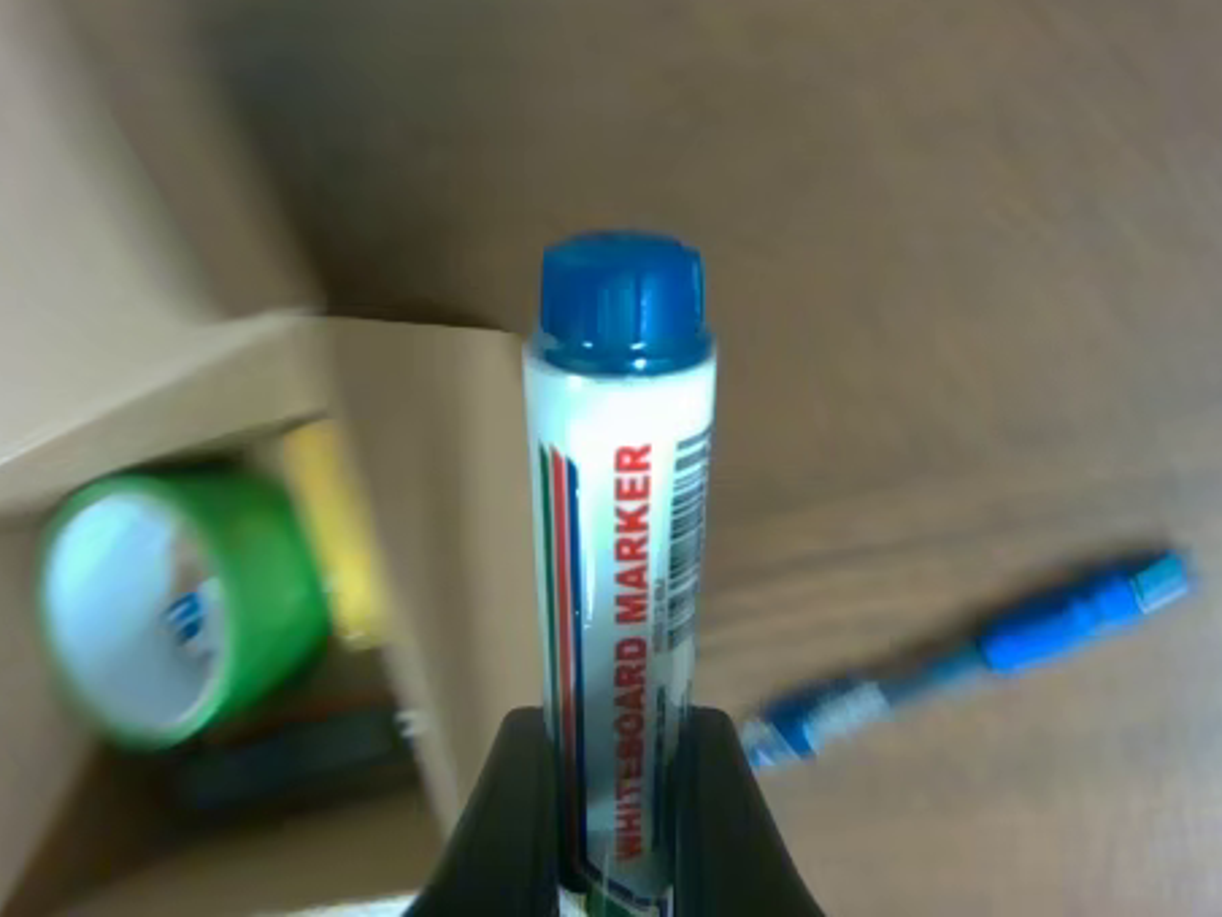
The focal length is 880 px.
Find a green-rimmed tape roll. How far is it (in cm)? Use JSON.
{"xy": [182, 593], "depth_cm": 33.3}
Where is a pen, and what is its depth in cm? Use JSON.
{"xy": [1107, 601], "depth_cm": 22.5}
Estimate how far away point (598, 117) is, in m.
0.275
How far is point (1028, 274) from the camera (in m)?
0.235
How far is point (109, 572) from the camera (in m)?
0.320
